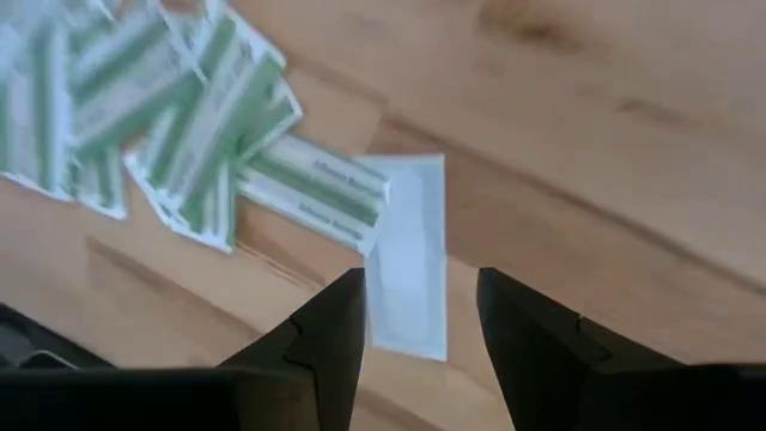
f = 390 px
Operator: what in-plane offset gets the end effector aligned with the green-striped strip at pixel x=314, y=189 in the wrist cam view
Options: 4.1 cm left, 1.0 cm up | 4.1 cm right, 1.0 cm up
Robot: 4.1 cm left, 1.0 cm up
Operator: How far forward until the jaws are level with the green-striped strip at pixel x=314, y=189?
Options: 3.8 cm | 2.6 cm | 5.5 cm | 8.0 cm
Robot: 5.5 cm
